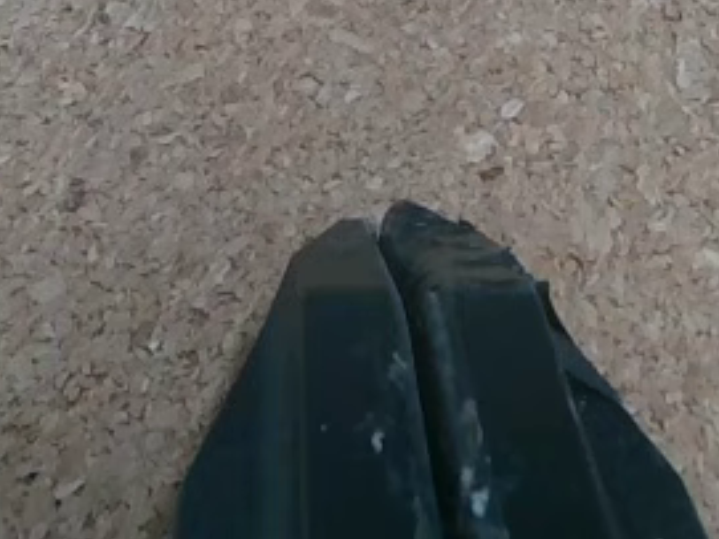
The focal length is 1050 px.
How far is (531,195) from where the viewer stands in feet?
0.38

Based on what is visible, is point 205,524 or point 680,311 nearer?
point 205,524

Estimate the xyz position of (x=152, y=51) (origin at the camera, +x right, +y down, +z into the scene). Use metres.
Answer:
(-0.024, -0.025, 0.119)

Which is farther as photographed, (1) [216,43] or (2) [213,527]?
(1) [216,43]

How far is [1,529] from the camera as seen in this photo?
9.1cm

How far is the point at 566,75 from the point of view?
12.4 centimetres

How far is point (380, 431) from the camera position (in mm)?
66

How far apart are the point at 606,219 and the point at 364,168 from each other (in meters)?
0.03

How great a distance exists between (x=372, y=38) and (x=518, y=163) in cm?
2.3

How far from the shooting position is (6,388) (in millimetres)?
97

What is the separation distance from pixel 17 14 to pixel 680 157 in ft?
0.26

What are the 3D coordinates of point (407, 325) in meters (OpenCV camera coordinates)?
(0.003, 0.004, 0.078)

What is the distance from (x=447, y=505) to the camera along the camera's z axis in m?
0.06

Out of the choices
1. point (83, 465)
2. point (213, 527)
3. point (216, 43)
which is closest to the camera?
point (213, 527)

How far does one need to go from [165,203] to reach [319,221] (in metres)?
0.02

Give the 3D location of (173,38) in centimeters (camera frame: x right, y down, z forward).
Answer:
(-2.2, -2.7, 12.0)

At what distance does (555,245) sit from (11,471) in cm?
5.9

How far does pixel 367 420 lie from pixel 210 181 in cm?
5.1

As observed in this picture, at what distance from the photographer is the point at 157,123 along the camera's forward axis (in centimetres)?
11.4

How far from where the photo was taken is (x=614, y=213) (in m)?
0.12

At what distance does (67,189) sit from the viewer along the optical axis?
0.11m

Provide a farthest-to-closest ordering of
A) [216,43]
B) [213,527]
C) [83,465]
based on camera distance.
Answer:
[216,43]
[83,465]
[213,527]

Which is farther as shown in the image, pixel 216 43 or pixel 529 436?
pixel 216 43
